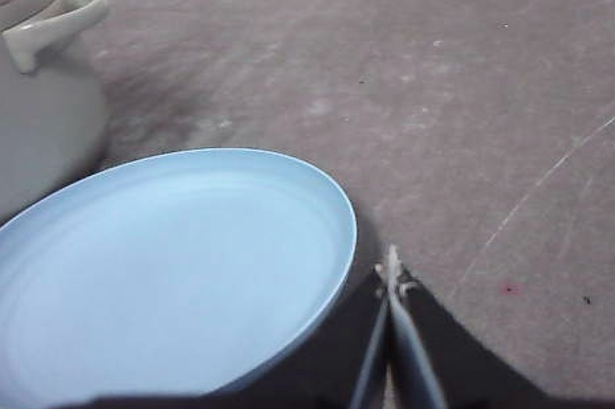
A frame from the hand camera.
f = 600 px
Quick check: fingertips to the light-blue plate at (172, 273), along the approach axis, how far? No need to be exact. roughly 0.16m
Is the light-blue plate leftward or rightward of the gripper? left
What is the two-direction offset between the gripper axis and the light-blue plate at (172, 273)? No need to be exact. 0.11m left, then 0.09m down
